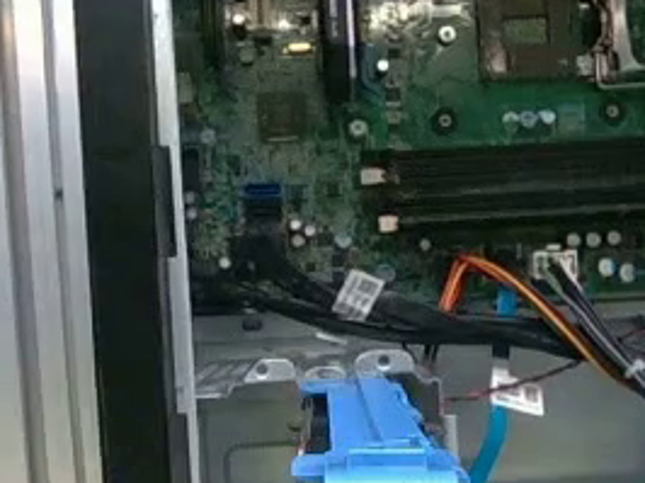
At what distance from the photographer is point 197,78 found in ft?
1.408

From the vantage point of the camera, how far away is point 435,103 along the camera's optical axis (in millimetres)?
431

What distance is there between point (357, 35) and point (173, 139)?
0.373 feet

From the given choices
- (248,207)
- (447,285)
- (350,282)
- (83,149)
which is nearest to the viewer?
(83,149)

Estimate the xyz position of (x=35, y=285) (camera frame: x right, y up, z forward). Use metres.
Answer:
(-0.133, -0.020, 0.445)

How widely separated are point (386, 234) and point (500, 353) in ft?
0.249

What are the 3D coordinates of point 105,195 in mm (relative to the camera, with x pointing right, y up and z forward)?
(-60, 13, 269)

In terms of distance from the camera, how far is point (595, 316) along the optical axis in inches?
14.84

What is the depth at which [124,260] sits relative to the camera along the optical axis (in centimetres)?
26.9

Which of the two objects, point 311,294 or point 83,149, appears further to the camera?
point 311,294

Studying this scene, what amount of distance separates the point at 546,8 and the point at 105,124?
23.6 cm

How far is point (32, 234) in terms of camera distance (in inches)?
17.59

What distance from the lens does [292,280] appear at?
1.206 ft

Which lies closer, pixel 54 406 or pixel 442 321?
pixel 442 321

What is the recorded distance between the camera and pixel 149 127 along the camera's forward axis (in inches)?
10.73

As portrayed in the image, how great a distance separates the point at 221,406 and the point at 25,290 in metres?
0.107

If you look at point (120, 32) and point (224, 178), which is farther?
point (224, 178)

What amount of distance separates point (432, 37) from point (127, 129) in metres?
0.201

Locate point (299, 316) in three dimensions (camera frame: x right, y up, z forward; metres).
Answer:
(-0.009, -0.029, 0.370)

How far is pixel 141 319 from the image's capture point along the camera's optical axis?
268 millimetres

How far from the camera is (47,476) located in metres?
0.443

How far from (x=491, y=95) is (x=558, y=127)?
0.033 m

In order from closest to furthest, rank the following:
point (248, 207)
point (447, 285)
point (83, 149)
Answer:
point (83, 149)
point (447, 285)
point (248, 207)
